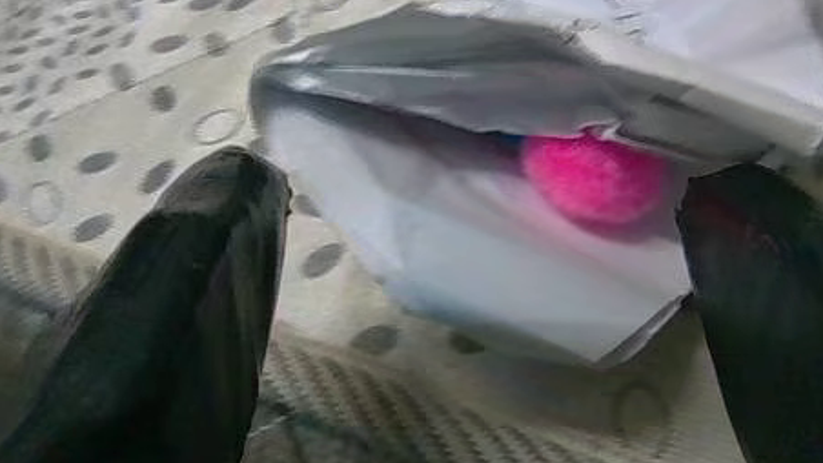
To slide the pink ball to the nearest side edge of the photo, which way should it move, right or left? Format: JSON
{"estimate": "right"}
Left or right: which direction should I push the pink ball to close its gap with the photo's centre line? Format: JSON
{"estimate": "left"}
